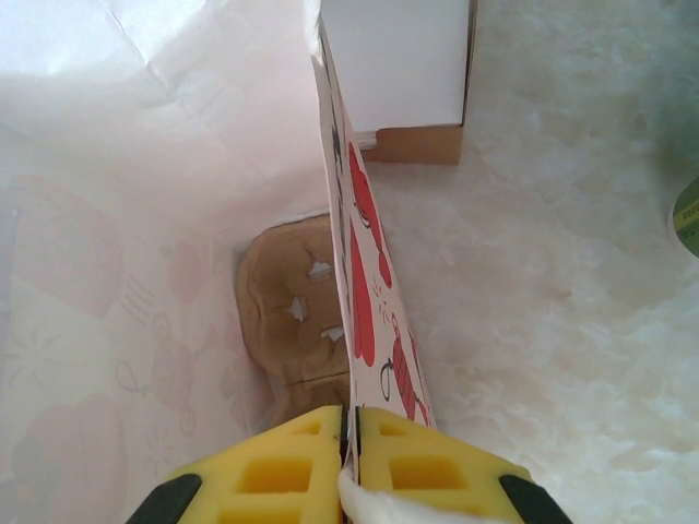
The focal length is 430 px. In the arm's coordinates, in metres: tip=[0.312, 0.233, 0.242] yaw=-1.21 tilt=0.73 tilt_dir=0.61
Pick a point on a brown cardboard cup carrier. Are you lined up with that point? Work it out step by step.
Brown cardboard cup carrier: at (293, 317)
Spot straight below the gripper: (416, 392)
Offset right in the image ≈ -0.083 m
Offset up in the image ≈ 0.053 m
Image right, in the arm's axes = (cos(yaw), sin(yaw)) = (cos(-1.21), sin(-1.21)) = (0.353, -0.936)
Image up, in the arm's axes = (-sin(yaw), cos(yaw)) = (0.936, 0.353)
Move = offset right × image right + offset up × image up = -0.083 × (0.353, -0.936) + 0.053 × (0.936, 0.353) = (0.020, 0.096) m
Goal = tip + move = (0.312, 0.233) + (0.020, 0.096) = (0.332, 0.329) m
Distance to move = √(0.020² + 0.096²) = 0.098 m
Lined up (within 0.02 m)? 0.098 ≥ 0.02, so no
